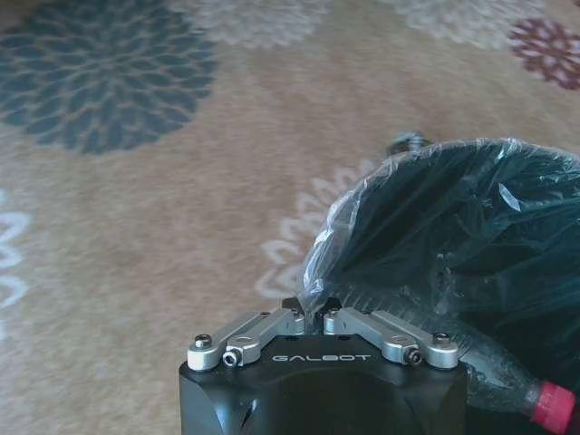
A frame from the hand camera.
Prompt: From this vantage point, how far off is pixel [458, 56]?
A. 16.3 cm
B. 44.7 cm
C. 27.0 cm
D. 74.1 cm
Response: D. 74.1 cm

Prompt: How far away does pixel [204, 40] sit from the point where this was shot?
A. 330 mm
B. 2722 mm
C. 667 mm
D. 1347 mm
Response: C. 667 mm

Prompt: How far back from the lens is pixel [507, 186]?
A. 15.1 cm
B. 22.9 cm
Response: B. 22.9 cm

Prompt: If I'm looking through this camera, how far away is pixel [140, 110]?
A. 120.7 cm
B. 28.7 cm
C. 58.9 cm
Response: C. 58.9 cm

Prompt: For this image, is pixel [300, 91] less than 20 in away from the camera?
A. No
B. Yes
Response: A. No

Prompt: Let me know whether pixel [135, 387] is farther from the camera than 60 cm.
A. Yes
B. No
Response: B. No

